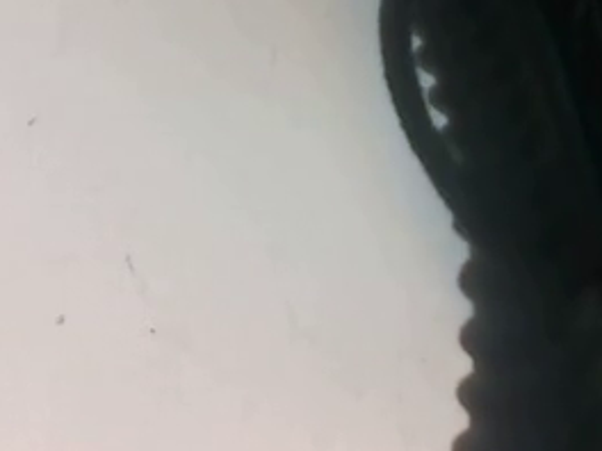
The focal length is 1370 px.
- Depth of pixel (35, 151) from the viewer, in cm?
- Around 38.4cm.
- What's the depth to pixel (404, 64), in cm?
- Around 43.0cm.
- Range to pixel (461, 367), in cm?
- Around 43.2cm.
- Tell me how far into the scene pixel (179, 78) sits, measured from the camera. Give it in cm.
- Around 40.1cm.
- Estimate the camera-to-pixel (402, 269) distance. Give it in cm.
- Around 42.6cm.
